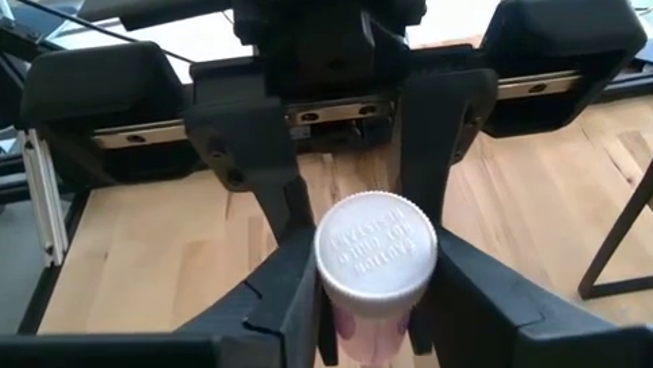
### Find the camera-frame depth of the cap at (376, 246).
4in

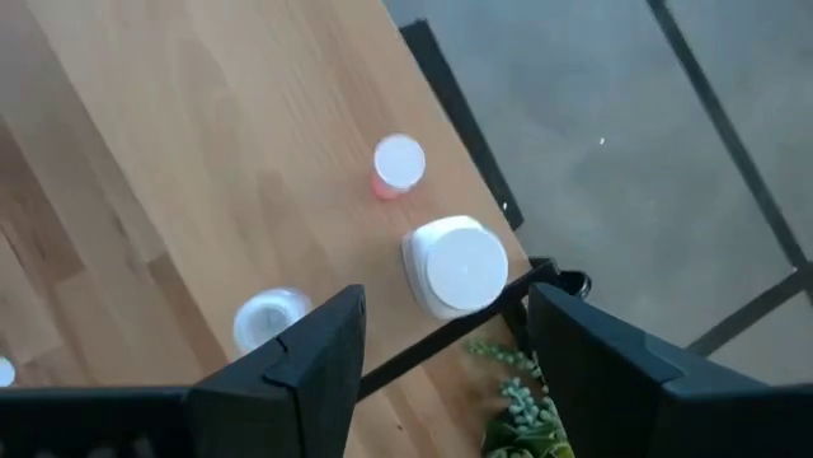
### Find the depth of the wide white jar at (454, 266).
7in

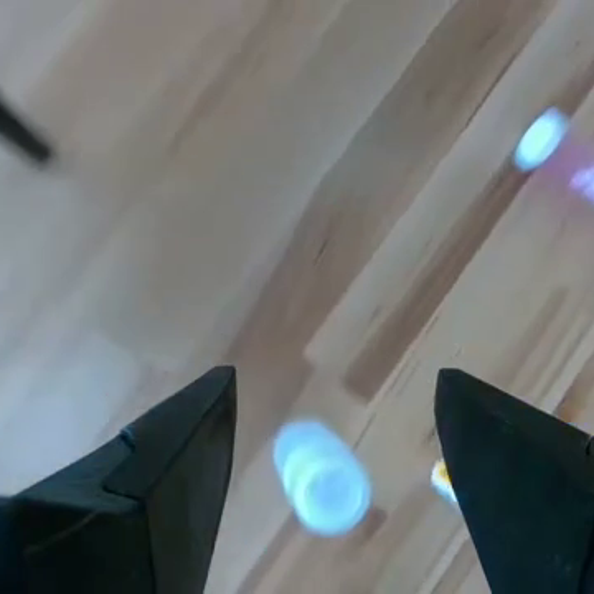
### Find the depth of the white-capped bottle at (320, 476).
8in

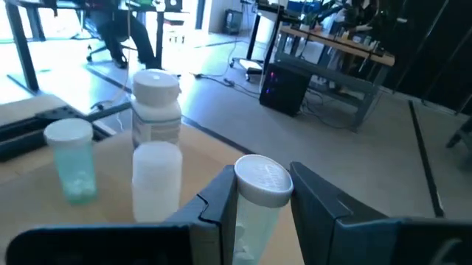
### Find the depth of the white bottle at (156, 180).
6in

